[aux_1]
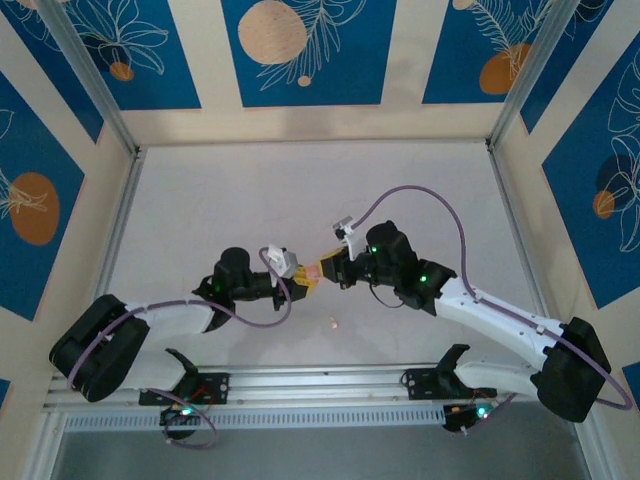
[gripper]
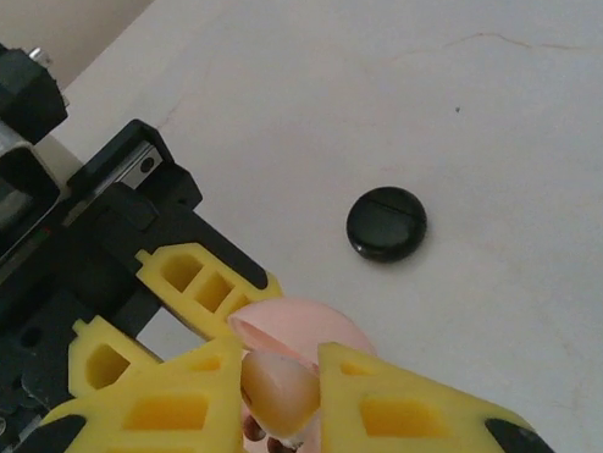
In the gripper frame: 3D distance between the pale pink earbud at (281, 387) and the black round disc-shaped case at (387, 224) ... 0.21 m
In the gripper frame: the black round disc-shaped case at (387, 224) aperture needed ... 0.05 m
